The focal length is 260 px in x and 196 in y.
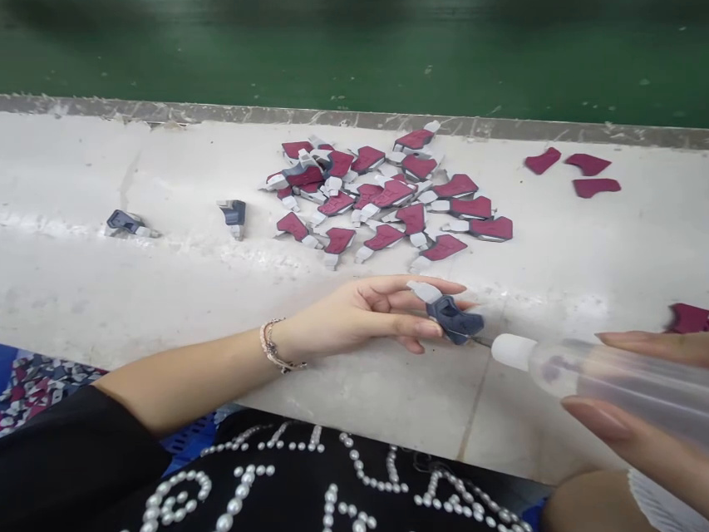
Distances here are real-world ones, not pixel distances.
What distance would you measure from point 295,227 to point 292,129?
0.163 meters

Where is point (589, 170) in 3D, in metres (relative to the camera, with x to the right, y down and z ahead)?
(0.222, -0.122, 0.269)

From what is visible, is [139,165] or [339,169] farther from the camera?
[139,165]

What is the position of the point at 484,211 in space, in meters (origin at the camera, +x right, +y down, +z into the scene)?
(0.120, -0.068, 0.255)

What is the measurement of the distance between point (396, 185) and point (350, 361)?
22.6cm

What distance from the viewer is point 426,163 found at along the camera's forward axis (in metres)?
0.259

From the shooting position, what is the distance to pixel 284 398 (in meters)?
0.263

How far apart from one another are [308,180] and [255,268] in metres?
0.137

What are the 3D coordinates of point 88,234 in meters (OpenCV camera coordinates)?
(-0.336, -0.053, 0.289)

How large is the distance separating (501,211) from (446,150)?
0.333ft

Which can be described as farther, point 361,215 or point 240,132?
point 240,132

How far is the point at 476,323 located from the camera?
181 mm

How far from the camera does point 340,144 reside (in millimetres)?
282

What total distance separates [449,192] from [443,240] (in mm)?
62

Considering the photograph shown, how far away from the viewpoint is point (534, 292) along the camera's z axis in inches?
10.46

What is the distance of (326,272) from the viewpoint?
27.3cm

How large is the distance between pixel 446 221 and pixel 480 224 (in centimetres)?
3.0

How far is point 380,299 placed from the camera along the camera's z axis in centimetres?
22.2

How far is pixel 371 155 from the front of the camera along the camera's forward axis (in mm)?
261

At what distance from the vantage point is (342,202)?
0.858 feet

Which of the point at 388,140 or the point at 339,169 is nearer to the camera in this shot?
the point at 339,169
